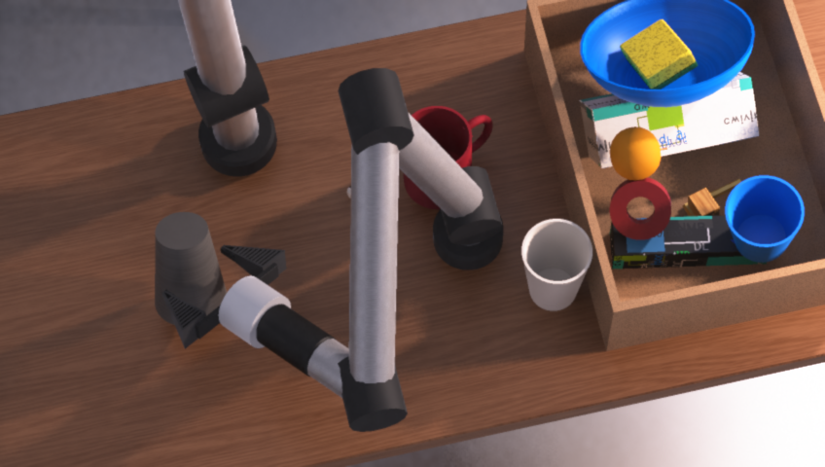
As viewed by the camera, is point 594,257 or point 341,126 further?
point 341,126

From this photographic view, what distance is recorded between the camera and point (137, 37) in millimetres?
3258

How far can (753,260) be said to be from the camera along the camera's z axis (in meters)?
2.29

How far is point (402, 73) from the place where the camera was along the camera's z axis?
2450 mm

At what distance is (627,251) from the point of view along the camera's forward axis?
7.552 feet

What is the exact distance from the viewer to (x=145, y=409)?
228.2 centimetres

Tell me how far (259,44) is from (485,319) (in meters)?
1.07

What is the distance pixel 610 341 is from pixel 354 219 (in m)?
0.39

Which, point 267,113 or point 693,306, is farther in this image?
point 267,113

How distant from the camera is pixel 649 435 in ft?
9.73

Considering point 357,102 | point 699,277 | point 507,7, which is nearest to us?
point 357,102

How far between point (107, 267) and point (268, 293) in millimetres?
264

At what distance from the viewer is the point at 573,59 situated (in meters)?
2.45

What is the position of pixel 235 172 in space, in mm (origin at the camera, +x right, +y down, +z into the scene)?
(-208, -72, 2384)

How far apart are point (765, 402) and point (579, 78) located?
768 millimetres

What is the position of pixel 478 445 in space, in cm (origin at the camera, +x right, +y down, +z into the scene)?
(9.6, 31.1, 296.6)

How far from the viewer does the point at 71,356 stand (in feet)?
7.58
